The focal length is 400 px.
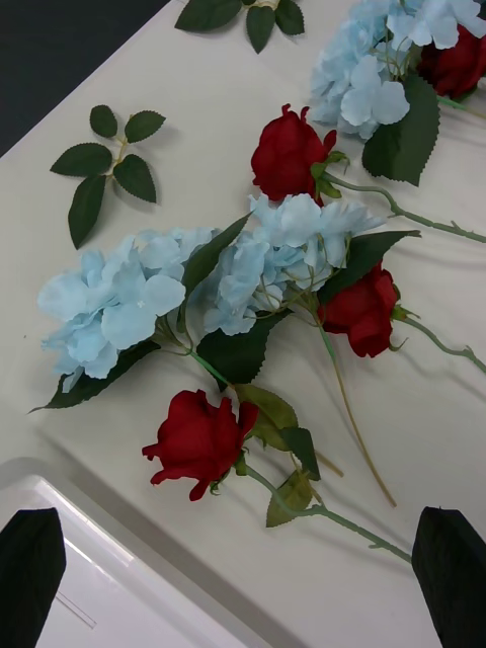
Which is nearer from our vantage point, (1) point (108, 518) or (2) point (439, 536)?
(2) point (439, 536)

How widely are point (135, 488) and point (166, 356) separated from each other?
0.117 m

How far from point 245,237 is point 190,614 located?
28.6 centimetres

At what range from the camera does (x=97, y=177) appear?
387mm

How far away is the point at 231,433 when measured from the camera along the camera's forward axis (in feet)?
0.975

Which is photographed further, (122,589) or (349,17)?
(349,17)

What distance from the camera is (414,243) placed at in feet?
1.336

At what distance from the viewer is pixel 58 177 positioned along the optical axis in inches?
15.40

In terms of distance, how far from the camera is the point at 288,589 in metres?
0.336

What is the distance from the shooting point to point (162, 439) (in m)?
0.291

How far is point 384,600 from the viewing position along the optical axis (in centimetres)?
34.1

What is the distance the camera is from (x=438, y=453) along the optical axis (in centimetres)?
36.9

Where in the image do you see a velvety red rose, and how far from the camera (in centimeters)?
(197, 444), 28.7 centimeters

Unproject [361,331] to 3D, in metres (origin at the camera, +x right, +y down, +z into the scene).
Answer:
(0.101, 0.006, 0.332)

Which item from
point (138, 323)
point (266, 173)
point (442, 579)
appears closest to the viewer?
point (442, 579)

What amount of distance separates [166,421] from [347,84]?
1.148 feet

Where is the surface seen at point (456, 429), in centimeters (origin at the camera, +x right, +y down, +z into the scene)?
(20.4, 10.0, 37.4)

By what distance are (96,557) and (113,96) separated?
1.440 feet
